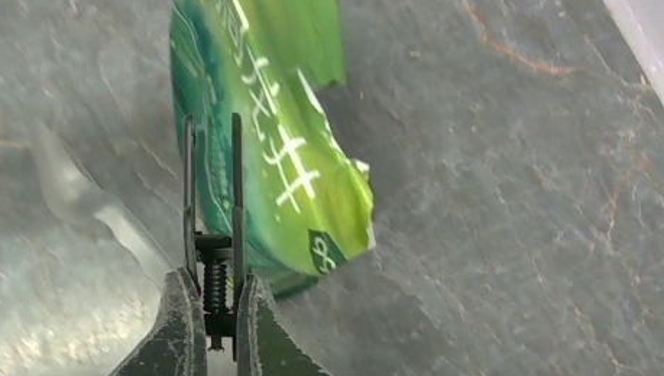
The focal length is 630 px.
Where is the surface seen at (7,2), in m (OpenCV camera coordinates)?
(-0.324, -0.188, 0.589)

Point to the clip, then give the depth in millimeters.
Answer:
(216, 281), 141 millimeters

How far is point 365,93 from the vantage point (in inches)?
22.39

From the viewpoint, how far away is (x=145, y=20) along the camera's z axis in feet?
1.931

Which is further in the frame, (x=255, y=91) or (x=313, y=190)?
(x=255, y=91)

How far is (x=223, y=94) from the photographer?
0.385 metres

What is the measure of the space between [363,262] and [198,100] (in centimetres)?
18.7

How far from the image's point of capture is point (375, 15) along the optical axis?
60.3cm

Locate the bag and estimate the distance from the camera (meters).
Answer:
(261, 116), 0.343 meters

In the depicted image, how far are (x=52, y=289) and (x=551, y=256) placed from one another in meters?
0.400

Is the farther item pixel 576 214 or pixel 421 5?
pixel 421 5

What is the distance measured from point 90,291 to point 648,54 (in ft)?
1.712

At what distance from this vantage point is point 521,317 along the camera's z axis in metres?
0.498

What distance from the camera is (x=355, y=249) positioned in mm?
320

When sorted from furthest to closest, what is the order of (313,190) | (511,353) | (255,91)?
(511,353), (255,91), (313,190)

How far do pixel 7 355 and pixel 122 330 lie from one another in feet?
0.308

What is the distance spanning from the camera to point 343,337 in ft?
1.579

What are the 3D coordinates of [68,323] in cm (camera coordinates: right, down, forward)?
(-21.0, 10.8, 46.9)

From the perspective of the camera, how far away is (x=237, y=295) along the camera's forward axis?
0.130 meters
